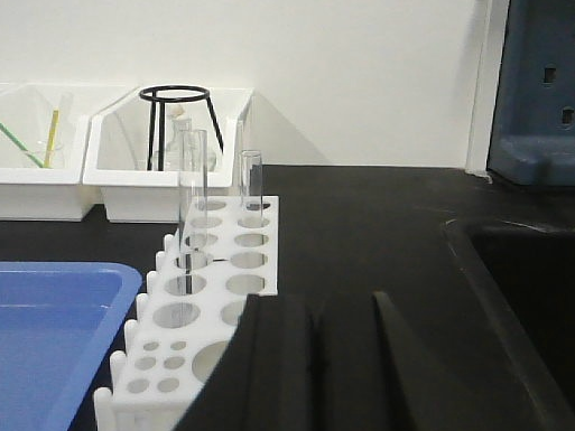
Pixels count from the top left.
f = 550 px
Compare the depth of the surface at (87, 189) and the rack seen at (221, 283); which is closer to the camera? rack seen at (221, 283)
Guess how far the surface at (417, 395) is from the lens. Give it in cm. 7.9
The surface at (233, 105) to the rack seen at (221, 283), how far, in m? 0.491
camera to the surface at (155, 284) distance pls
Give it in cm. 32.4
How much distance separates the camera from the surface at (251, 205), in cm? 40.3
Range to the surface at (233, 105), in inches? 30.4
